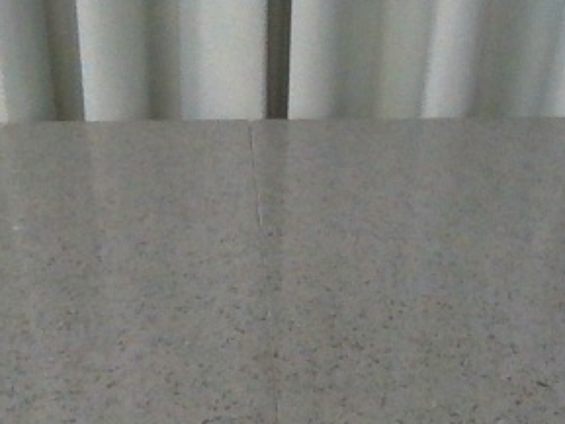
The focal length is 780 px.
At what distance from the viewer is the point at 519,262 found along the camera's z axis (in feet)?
1.546

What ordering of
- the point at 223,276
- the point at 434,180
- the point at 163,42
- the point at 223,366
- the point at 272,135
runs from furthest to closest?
the point at 163,42 → the point at 272,135 → the point at 434,180 → the point at 223,276 → the point at 223,366

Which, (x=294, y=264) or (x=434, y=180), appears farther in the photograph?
(x=434, y=180)

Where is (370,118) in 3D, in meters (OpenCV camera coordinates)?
(0.077, -0.083, 0.717)

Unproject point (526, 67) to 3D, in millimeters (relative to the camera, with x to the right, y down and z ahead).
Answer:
(210, -125, 711)

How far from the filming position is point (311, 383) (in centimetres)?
36.1

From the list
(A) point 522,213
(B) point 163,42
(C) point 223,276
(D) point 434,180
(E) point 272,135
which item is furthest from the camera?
(B) point 163,42

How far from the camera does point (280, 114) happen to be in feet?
2.334

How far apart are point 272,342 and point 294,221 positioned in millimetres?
132

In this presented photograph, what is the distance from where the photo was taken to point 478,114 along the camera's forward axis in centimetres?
71.8

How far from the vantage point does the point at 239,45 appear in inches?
26.27

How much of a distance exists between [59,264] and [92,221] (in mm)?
56

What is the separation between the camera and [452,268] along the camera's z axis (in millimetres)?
461

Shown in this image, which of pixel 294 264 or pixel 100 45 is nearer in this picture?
pixel 294 264

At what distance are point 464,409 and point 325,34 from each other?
0.391 meters

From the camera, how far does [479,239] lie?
0.494 meters

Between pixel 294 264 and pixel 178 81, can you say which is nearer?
pixel 294 264

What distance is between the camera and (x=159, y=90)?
2.311 ft

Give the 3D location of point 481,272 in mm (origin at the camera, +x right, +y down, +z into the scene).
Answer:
(113, 35, 460)

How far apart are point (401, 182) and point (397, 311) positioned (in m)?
0.165

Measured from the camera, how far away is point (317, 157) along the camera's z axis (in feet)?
1.977

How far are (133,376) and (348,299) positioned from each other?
12.8cm

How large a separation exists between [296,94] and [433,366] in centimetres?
36.0
